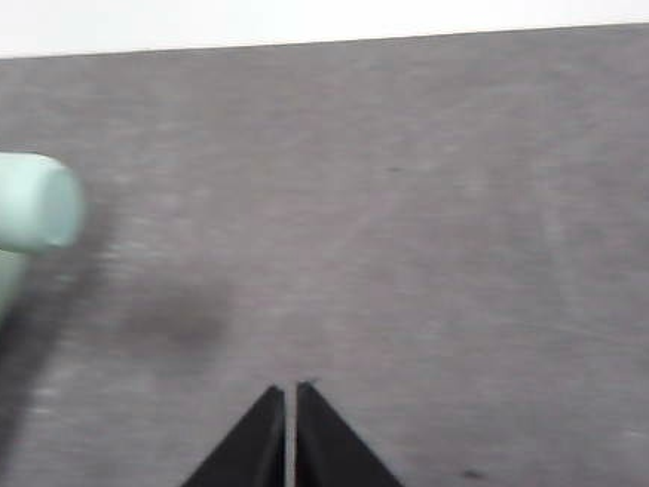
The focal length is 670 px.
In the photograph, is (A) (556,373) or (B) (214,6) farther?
(B) (214,6)

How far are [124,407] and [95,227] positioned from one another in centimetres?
15.6

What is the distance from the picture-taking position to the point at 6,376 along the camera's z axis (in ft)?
0.98

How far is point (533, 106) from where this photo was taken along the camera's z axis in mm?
541

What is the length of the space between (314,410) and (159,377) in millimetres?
203

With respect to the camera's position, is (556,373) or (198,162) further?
(198,162)

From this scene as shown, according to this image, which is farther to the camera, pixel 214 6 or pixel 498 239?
pixel 214 6

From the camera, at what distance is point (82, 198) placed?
0.43 meters

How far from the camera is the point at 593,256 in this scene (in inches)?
14.50

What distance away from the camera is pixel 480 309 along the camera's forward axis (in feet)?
1.09

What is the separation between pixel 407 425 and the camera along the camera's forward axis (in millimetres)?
273

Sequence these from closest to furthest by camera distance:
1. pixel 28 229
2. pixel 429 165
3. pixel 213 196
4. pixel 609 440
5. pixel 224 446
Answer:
pixel 224 446, pixel 28 229, pixel 609 440, pixel 213 196, pixel 429 165

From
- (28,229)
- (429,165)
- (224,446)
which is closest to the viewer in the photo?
(224,446)

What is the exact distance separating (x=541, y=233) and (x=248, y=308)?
17.3 cm

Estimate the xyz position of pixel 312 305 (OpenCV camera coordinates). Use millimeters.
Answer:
(-6, 31, 338)

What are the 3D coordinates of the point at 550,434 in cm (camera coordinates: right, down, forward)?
(8.8, 7.5, 26.9)

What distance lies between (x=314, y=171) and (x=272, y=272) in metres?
0.12

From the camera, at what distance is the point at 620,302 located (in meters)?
0.34

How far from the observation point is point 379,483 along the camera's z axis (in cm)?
8.6

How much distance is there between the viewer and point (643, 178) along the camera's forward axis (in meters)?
0.44

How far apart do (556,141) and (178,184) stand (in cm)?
26.6

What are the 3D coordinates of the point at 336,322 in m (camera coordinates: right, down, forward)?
(0.006, 0.039, 0.326)

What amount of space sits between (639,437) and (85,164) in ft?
1.27
